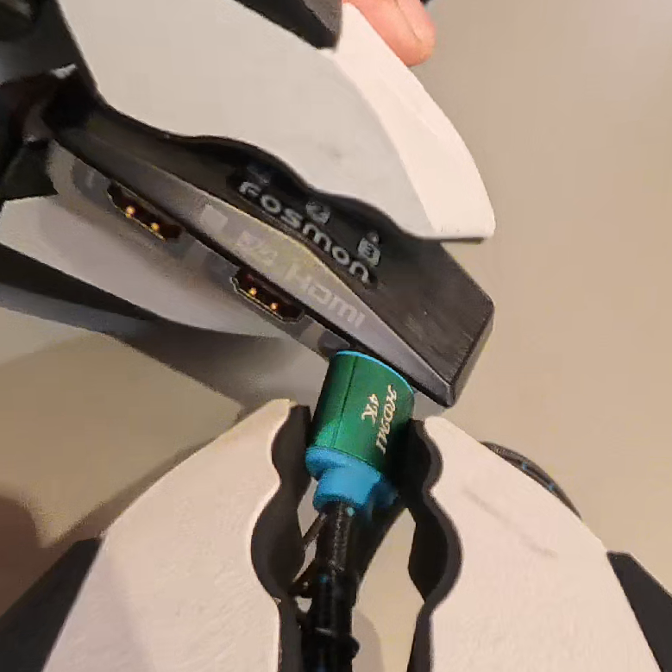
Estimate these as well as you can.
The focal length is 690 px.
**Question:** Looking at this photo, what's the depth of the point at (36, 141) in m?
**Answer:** 0.152m.

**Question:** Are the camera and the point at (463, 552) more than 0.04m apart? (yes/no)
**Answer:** Yes.

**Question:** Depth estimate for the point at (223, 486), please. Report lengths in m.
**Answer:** 0.104m.

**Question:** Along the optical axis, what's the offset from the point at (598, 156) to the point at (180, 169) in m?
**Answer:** -0.149m.

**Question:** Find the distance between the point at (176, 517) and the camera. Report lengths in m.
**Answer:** 0.097m.

